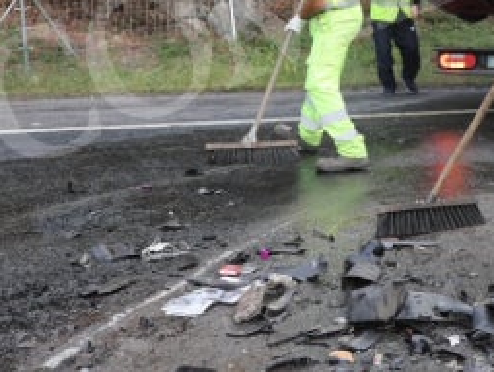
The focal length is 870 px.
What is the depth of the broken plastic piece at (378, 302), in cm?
330.6
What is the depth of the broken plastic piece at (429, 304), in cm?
336.1
